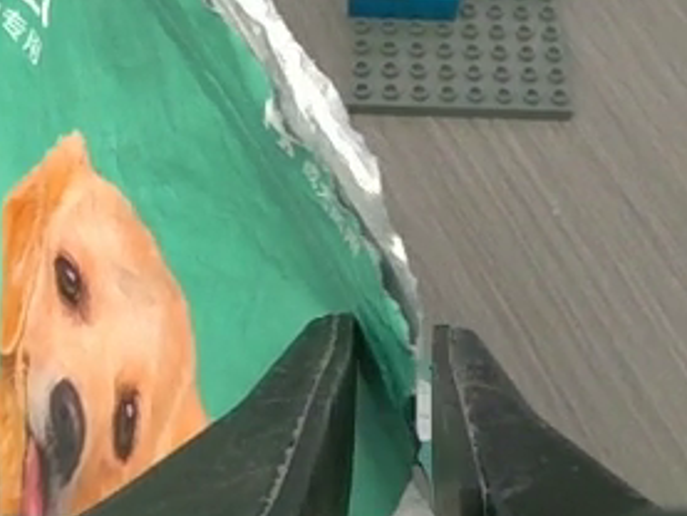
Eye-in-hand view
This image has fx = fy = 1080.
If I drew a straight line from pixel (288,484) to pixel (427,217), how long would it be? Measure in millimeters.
480 mm
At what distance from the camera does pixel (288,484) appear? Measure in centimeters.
9 cm
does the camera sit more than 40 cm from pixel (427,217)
yes
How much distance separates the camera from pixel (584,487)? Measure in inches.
3 in
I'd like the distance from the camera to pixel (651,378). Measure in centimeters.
53 cm
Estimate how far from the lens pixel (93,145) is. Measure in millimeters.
215 mm
